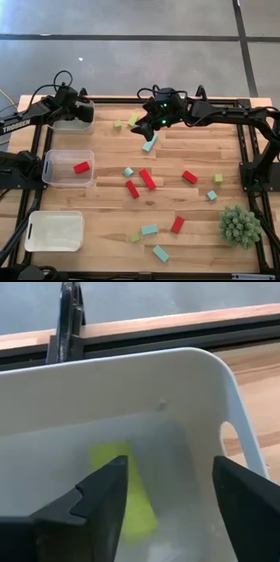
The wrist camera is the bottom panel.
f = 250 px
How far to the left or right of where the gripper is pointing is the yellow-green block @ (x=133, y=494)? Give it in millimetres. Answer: 23 left
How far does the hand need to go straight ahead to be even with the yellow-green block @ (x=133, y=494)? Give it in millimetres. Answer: 54
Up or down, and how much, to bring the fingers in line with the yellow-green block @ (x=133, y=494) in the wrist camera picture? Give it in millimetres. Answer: 52 down
